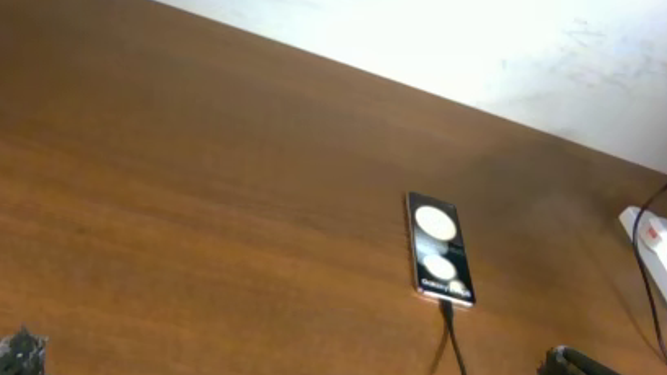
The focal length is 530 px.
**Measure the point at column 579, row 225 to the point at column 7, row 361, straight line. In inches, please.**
33.3

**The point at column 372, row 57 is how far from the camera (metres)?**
0.920

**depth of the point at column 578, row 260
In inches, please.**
29.4

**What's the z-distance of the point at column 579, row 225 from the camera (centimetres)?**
81.6

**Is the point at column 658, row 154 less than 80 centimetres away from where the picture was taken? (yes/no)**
No

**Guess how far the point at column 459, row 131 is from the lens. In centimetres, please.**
89.6

